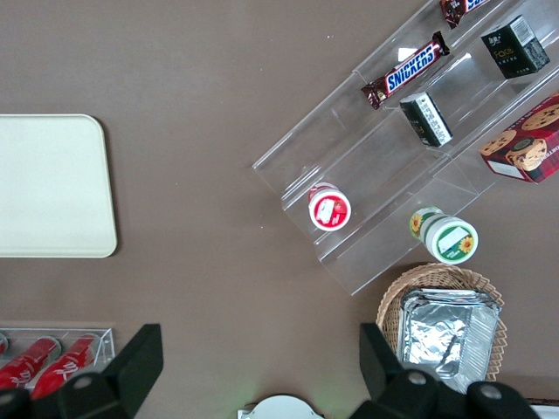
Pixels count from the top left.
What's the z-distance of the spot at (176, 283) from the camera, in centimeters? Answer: 66.4 cm.
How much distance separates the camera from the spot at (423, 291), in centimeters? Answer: 60.2 cm.
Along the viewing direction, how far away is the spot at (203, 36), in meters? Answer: 0.550 m.
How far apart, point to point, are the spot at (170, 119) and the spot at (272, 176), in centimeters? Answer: 19.6 cm.
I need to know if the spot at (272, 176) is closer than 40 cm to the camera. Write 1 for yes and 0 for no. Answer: 0
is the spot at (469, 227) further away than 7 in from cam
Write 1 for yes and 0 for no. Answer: 1
